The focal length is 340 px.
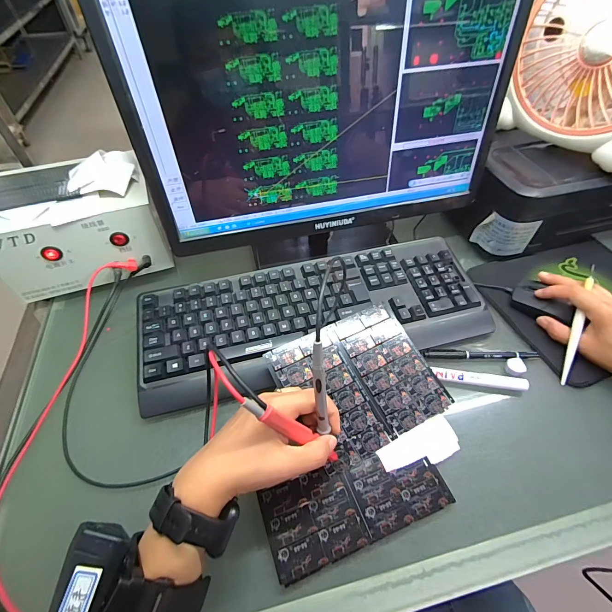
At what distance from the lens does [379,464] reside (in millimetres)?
337

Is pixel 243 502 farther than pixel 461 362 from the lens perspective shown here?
No

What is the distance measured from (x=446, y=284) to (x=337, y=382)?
20.9 cm

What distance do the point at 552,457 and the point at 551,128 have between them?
432 mm

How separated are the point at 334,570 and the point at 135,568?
16.3cm

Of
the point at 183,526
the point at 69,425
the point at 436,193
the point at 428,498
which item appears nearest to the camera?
the point at 183,526

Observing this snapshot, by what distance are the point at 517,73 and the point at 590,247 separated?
31.1 centimetres

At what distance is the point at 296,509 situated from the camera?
0.31 metres

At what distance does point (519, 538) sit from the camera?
31.2cm

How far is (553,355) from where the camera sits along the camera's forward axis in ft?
1.38

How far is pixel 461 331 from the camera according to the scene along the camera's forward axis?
0.45m

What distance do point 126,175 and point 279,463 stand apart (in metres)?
0.40

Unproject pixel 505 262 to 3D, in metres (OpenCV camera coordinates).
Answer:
(0.309, -0.067, 0.527)

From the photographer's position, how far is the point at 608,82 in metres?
0.41

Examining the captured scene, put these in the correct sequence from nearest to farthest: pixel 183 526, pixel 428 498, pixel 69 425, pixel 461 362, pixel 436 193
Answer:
pixel 183 526
pixel 428 498
pixel 69 425
pixel 461 362
pixel 436 193

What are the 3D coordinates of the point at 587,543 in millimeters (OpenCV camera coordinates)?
(256, 216, 309)

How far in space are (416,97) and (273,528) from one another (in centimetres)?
47.8

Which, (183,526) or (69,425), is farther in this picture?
(69,425)

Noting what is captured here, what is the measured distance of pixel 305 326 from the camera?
41.7cm

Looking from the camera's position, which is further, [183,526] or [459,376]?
[459,376]

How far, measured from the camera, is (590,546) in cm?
30.7

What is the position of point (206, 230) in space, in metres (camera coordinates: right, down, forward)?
(-0.129, -0.098, 0.443)

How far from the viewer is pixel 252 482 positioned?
0.867 ft
